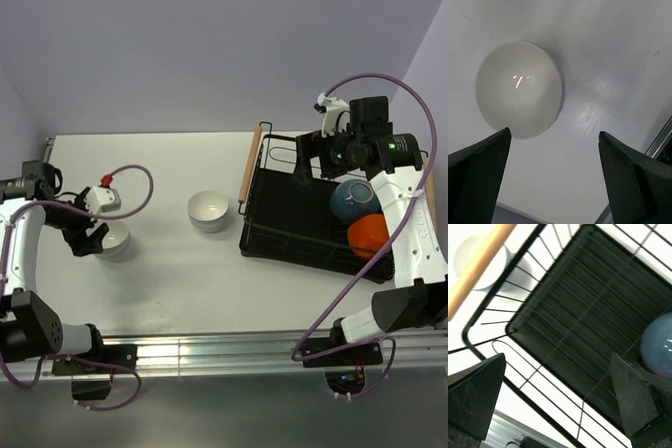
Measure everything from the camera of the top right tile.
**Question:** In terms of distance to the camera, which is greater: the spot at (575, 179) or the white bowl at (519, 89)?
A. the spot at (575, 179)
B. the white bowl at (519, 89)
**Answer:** A

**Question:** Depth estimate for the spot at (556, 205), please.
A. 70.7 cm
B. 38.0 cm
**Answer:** B

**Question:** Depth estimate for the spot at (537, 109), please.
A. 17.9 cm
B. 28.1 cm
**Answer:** B

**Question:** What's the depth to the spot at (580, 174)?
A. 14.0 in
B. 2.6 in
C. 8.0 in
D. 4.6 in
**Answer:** A

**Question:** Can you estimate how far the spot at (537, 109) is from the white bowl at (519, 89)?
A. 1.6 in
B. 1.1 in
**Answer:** A

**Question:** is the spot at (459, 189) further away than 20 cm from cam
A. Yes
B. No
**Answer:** B

